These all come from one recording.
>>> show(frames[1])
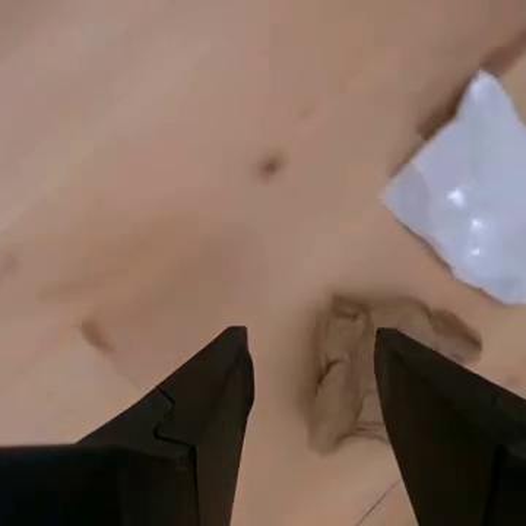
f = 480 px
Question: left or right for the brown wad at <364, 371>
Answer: Right.

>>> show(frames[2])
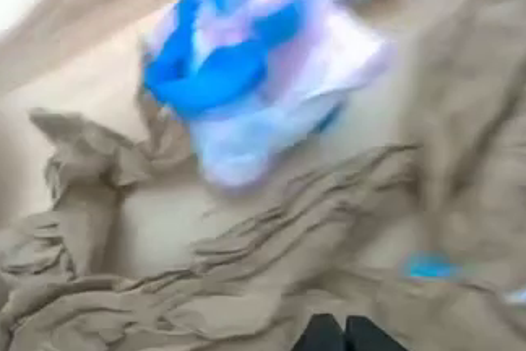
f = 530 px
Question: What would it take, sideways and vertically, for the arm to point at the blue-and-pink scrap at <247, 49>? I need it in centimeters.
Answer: Left: 2.1 centimetres and up: 5.7 centimetres.

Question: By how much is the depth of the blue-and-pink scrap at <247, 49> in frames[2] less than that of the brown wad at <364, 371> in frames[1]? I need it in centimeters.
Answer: 7.4 centimetres.

